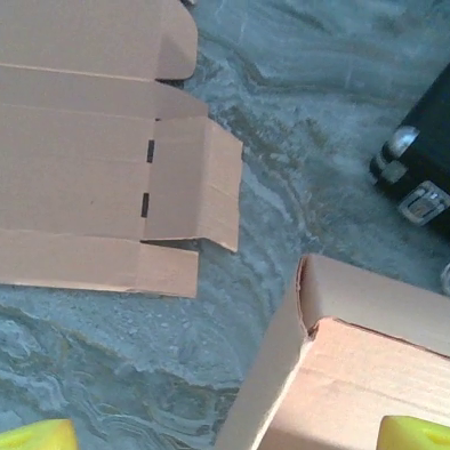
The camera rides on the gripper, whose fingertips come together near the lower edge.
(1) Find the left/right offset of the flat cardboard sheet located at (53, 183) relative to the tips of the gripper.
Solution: That's 5.0 in left.
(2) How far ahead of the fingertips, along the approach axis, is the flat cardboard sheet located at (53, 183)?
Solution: About 10.0 in.
